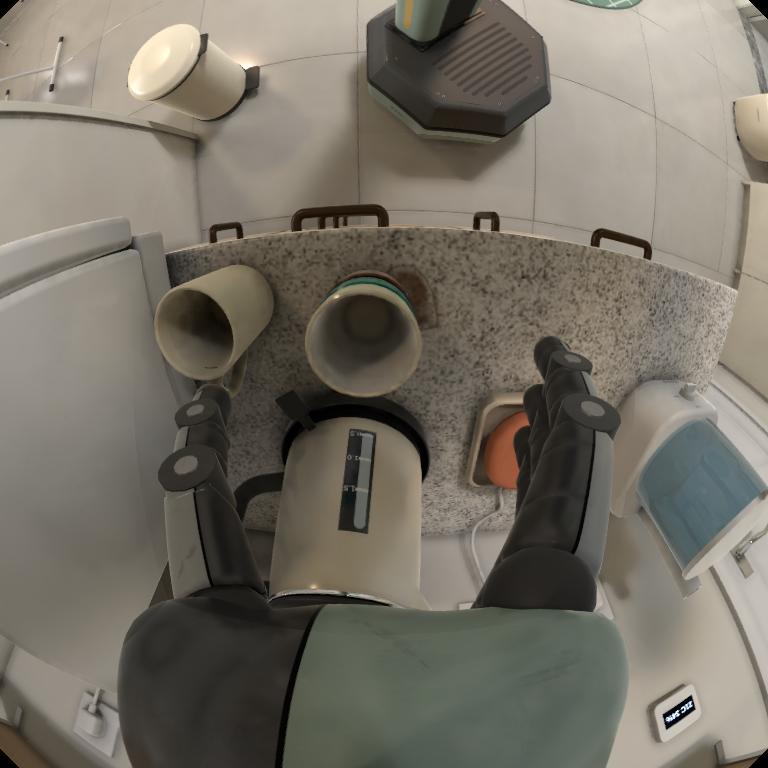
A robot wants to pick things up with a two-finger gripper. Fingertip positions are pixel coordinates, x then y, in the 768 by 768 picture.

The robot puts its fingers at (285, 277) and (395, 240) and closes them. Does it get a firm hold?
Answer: No

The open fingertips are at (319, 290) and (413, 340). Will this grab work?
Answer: Yes

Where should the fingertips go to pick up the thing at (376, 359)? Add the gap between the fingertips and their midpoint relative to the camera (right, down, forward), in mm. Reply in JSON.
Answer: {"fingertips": [[315, 303], [421, 321]], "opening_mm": 90, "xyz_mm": [-13, -60, 259]}

